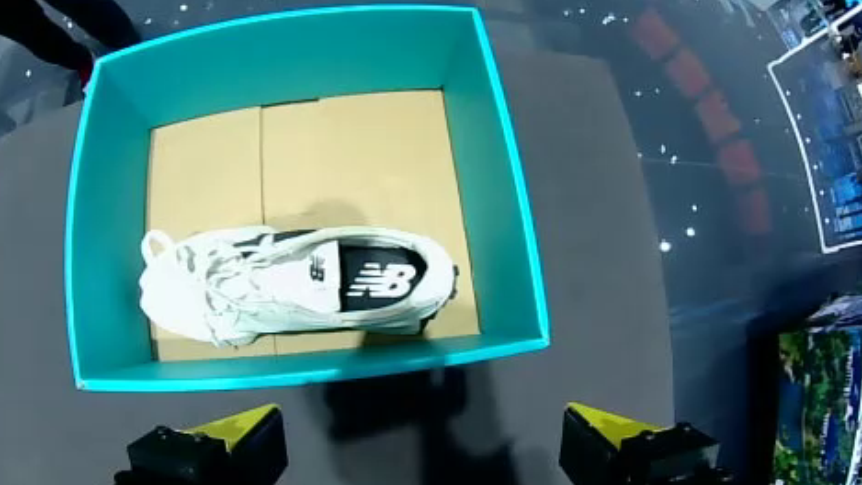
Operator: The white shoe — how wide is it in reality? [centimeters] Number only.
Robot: 7.7
